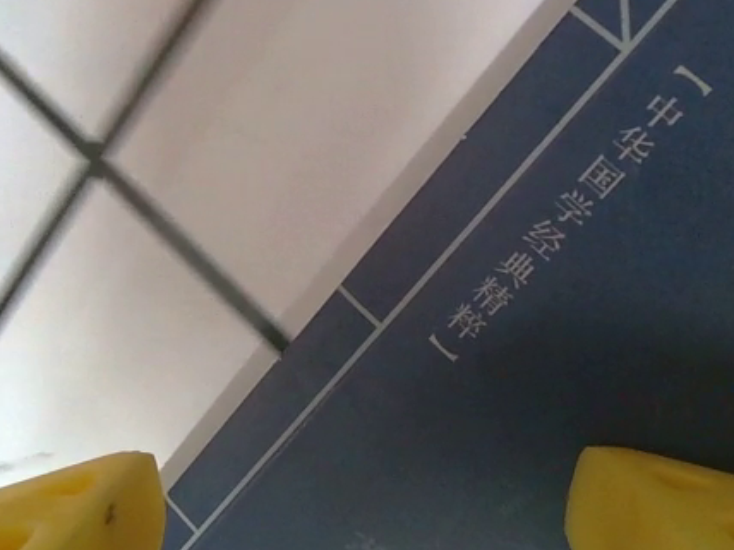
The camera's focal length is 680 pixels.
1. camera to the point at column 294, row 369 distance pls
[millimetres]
Somewhere near 109 mm.
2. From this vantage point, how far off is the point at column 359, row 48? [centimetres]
Depth: 10.0 cm.
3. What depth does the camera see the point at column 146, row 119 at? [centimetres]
11.3 cm, roughly.
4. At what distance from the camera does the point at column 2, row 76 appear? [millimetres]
The camera is 121 mm from the point at column 2, row 76.
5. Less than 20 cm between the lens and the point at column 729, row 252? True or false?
true
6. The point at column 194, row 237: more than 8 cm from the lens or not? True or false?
true
